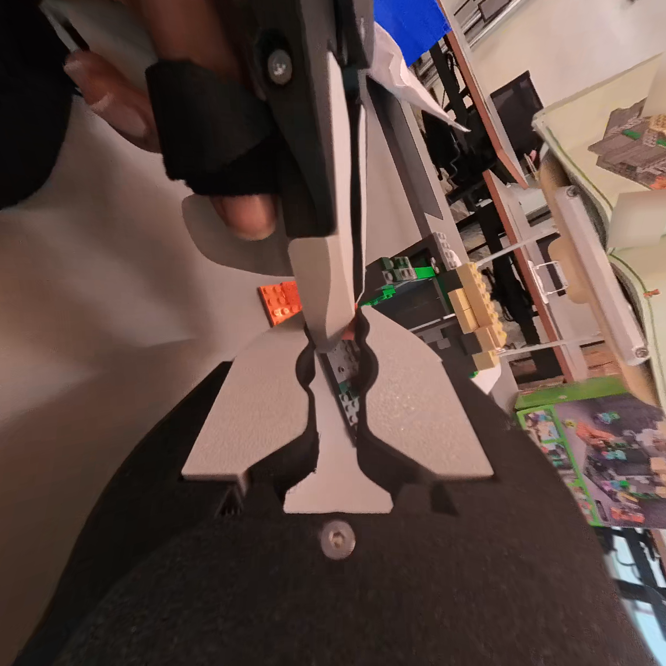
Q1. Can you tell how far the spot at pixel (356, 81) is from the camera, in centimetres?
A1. I'd say 10.6 centimetres.

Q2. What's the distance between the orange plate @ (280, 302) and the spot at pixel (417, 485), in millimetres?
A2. roughly 160 millimetres

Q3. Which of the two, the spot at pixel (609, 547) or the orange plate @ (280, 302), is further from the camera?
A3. That's the spot at pixel (609, 547).

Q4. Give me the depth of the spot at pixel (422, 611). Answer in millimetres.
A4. Looks like 42 millimetres.

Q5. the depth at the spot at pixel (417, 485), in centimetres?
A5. About 6.0 centimetres.

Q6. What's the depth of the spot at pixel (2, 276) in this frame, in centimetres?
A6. Approximately 11.5 centimetres.

